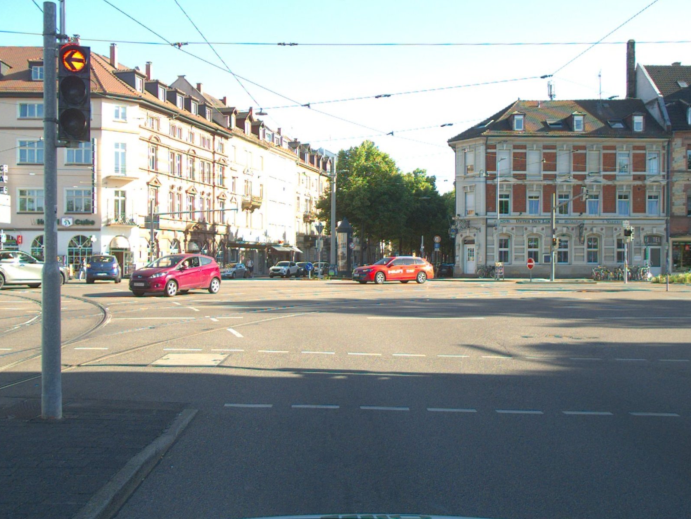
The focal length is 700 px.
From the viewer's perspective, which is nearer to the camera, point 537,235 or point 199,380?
point 199,380

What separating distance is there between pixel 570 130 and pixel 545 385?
2116 inches

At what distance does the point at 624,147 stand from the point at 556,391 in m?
55.3

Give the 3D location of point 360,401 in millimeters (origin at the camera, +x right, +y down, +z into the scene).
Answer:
(157, 1414, 7310)

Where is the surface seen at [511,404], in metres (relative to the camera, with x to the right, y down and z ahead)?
(1.75, 1.46, 7.39)

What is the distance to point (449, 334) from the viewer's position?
13500 millimetres

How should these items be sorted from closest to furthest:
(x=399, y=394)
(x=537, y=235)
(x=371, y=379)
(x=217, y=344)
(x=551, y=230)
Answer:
(x=399, y=394), (x=371, y=379), (x=217, y=344), (x=551, y=230), (x=537, y=235)

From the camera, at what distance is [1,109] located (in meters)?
56.7

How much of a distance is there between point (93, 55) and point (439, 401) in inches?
184

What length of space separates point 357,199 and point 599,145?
71.6 ft

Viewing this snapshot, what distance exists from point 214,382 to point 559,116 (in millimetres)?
57960

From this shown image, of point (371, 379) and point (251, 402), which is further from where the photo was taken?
point (371, 379)

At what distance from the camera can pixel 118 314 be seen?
17.4 m

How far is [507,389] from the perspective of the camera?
8203 mm

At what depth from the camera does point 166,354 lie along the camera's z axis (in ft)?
33.1

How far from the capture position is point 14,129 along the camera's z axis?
186 ft

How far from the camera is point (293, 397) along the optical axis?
7387 millimetres

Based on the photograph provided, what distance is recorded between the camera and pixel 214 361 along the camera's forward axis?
9.43 meters

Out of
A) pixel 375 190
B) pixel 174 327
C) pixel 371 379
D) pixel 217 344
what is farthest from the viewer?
pixel 375 190

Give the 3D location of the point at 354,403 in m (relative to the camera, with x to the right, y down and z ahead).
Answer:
(0.09, 1.41, 7.18)

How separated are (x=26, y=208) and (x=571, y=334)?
5323 centimetres

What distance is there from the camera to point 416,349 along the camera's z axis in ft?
37.3

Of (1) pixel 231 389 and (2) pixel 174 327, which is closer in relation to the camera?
(1) pixel 231 389
